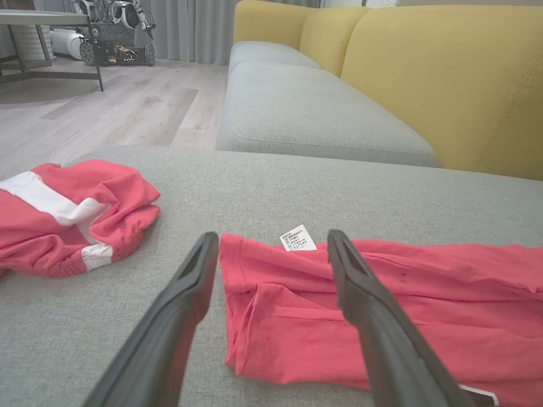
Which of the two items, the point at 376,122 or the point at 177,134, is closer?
the point at 376,122

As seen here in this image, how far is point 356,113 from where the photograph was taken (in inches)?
30.90

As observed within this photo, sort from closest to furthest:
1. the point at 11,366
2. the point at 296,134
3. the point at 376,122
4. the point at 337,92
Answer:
the point at 11,366 < the point at 296,134 < the point at 376,122 < the point at 337,92

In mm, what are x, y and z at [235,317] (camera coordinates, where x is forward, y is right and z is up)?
(198, -26, -84)

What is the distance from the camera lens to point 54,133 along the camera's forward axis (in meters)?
1.307

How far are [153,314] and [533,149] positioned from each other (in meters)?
0.867

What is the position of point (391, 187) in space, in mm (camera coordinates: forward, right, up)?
(397, 173, 23)

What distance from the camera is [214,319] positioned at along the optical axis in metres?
0.203

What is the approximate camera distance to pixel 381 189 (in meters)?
0.387

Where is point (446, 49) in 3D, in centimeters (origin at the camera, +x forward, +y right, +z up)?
(77.2, 49.0, 43.2)

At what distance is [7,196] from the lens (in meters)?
0.242

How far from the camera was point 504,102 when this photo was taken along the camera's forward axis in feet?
1.964

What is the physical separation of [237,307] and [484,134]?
0.728 m

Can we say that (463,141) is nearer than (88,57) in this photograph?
Yes

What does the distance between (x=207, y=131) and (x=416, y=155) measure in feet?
3.826

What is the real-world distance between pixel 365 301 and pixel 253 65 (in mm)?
1399

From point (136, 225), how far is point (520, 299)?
1.113 feet

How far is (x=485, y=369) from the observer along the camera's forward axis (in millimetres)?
170

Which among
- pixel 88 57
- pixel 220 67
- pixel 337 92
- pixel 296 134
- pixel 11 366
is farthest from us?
pixel 220 67

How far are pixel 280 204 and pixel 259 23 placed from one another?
281.1cm

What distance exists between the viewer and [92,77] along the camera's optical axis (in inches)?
78.04

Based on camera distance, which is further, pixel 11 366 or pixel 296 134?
pixel 296 134

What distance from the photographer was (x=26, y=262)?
20.0cm
